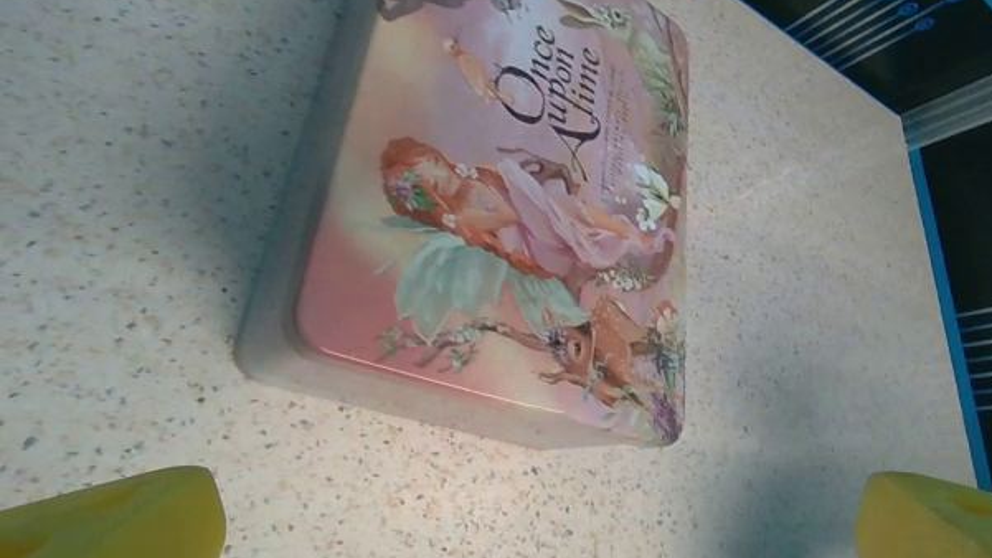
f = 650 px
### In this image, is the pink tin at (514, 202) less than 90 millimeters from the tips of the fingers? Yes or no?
No

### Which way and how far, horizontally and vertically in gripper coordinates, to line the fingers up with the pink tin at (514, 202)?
Left 10 millimeters, down 23 millimeters

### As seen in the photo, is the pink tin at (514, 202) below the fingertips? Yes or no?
No

